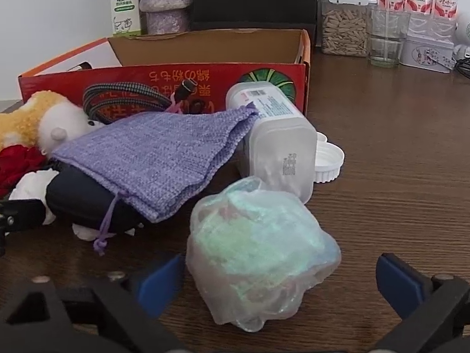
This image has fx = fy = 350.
When the yellow plush at pixel (18, 127) is moved to the crinkled plastic bag at pixel (257, 249), does it go right or left in the photo?
=> right
Horizontal direction for moving the cardboard box at pixel (225, 49) to the yellow plush at pixel (18, 127)? (left/right)
=> left
The cardboard box at pixel (225, 49) is fixed. To meet it, should the crinkled plastic bag at pixel (257, 249) go farther from the camera or closer to the camera? Reply with one of those two words.
=> farther
Would a finger opening of 2 centimeters be too small for the crinkled plastic bag at pixel (257, 249)?
=> yep
Toward the crinkled plastic bag at pixel (257, 249) in the image: is the yellow plush at pixel (18, 127) moved up or down?
=> down
With the yellow plush at pixel (18, 127) as the destination, does the crinkled plastic bag at pixel (257, 249) travel closer to the camera or farther from the camera?
=> farther
For moving the crinkled plastic bag at pixel (257, 249) to the cardboard box at pixel (225, 49), state the direction in the image: up or down.
=> up
